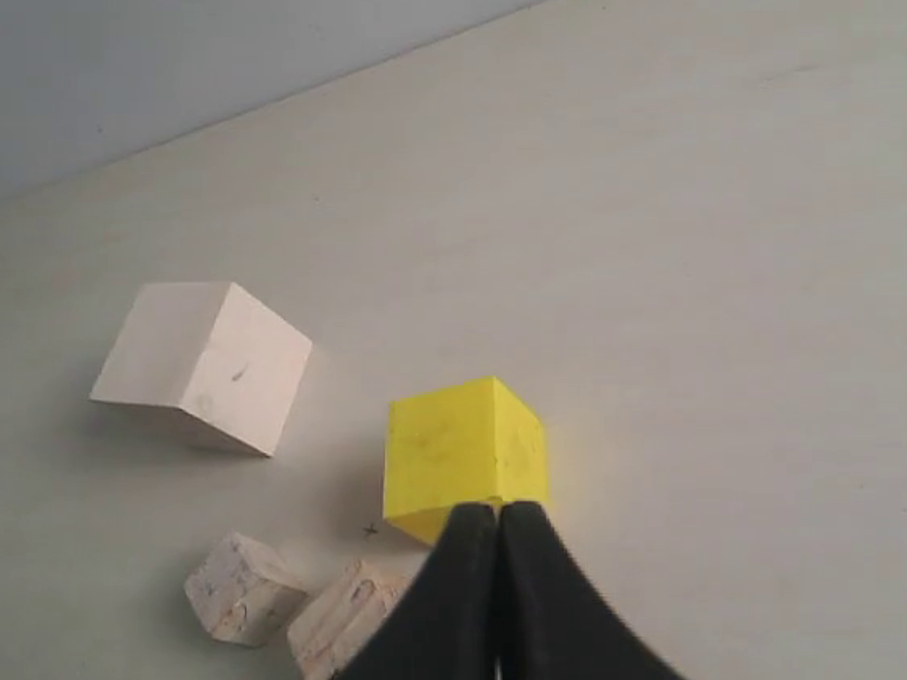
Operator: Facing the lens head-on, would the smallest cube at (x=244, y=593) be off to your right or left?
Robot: Right.
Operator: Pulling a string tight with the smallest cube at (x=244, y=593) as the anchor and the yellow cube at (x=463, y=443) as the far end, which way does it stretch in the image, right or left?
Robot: Right.
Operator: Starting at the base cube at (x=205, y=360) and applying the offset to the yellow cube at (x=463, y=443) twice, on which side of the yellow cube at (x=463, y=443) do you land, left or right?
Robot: Right.
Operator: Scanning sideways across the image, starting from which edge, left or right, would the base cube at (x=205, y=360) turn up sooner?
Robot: Left.
